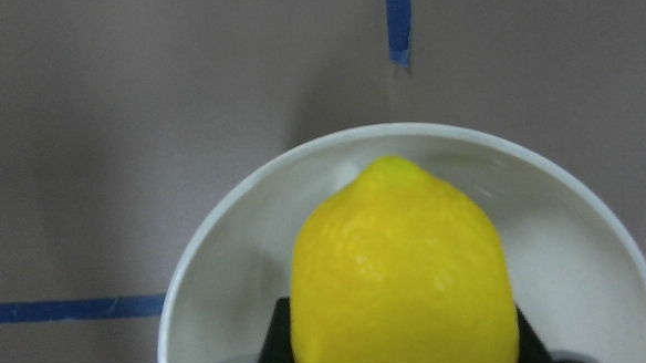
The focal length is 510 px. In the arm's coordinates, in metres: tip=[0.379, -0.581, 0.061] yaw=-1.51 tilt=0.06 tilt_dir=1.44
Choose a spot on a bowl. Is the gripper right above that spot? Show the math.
Bowl: pixel (561, 266)
Where the gripper would land: (394, 323)
Offset right in the picture ≈ 0.069 m
Offset up in the picture ≈ -0.001 m
Picture right, in the arm's axes = (cos(yaw), sin(yaw)) = (cos(-1.51), sin(-1.51)) = (0.061, -0.998)
Picture up, in the arm's axes = (-sin(yaw), cos(yaw)) = (0.998, 0.061)
Move = offset right × picture right + offset up × picture up = 0.069 × (0.061, -0.998) + (-0.001) × (0.998, 0.061) = (0.003, -0.069) m
Target = tip + move = (0.379, -0.581) + (0.003, -0.069) = (0.382, -0.650) m
Length of the move = √(0.003² + (-0.069)²) = 0.069 m
Lined up (within 0.02 m)? 0.069 ≥ 0.02, so no
